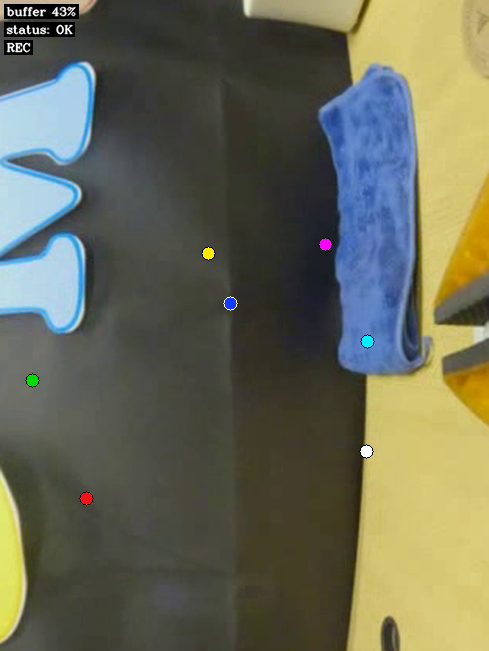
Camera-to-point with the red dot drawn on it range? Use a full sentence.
The point with the red dot drawn on it has a depth from the camera of 549 millimeters.

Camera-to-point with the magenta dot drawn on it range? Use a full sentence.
The estimated depth of the point with the magenta dot drawn on it from the camera is 632 millimeters.

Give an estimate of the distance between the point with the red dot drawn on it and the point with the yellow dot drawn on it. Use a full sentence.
The 3D distance between the point with the red dot drawn on it and the point with the yellow dot drawn on it comes to 344 millimeters.

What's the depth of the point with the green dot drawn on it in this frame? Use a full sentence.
The distance between the lens and the point with the green dot drawn on it is 563 millimeters.

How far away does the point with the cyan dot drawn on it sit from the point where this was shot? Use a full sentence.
The depth of the point with the cyan dot drawn on it is 524 millimeters.

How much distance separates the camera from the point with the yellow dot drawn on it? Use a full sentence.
Seen from the camera, the point with the yellow dot drawn on it lies at a depth of 597 millimeters.

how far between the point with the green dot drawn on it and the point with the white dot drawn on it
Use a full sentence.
The direct distance between the point with the green dot drawn on it and the point with the white dot drawn on it works out to 487 millimeters.

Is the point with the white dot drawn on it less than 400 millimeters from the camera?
no

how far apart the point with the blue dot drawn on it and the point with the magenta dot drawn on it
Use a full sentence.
The segment joining the point with the blue dot drawn on it and the point with the magenta dot drawn on it has a length of 164 millimeters.

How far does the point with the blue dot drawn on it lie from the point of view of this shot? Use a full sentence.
The distance from the camera to the point with the blue dot drawn on it comes out to 594 millimeters.

